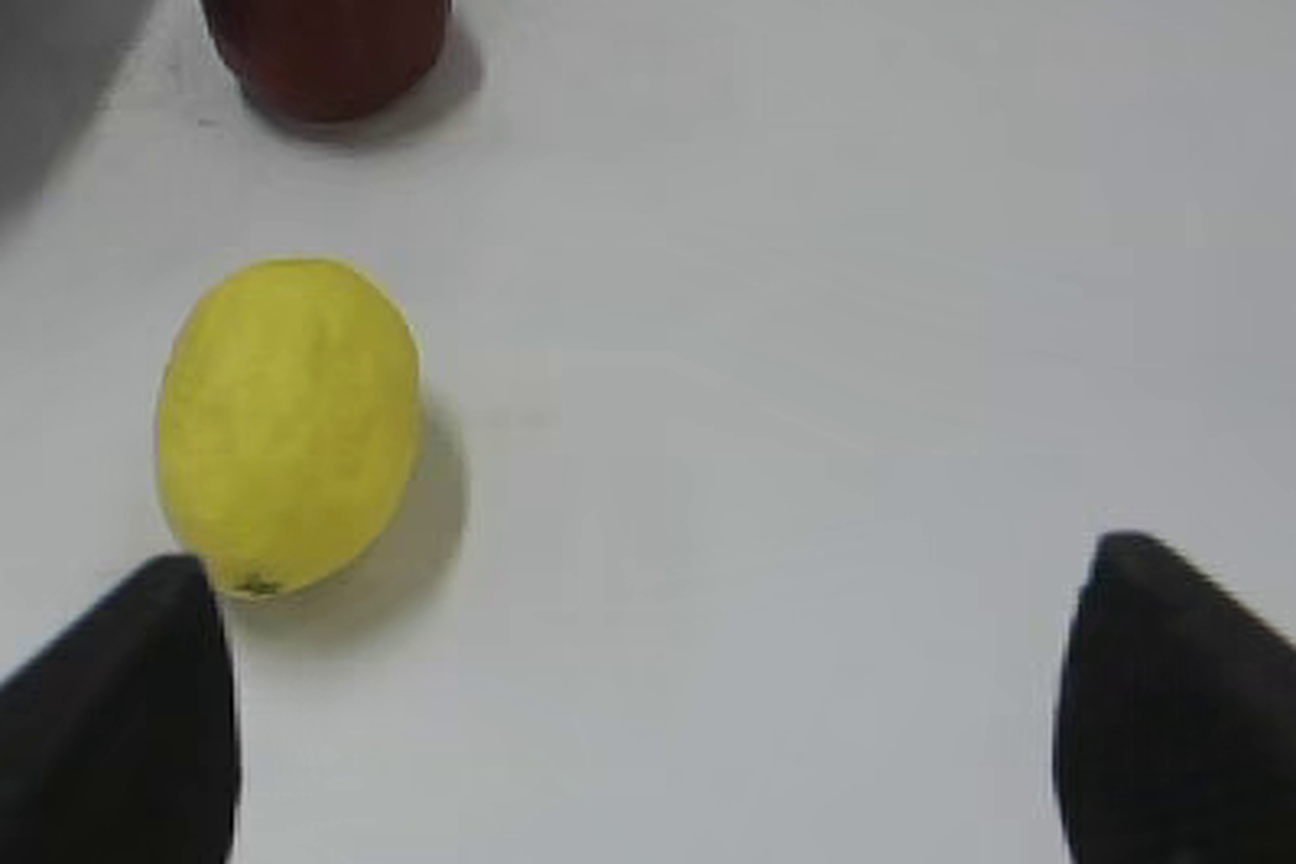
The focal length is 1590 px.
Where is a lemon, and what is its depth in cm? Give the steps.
Pixel: (293, 368)
Edge pixels: (287, 261), (287, 589)
Span in pixels = 589 − 261 = 328 px
Actual span ≈ 7.3 cm
Depth = focal length × actual span / span in pixels = 1590 × 7.3 / 328 = 35.4 cm
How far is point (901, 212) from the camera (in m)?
0.451
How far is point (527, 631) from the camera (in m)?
0.367
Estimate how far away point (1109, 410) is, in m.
0.411
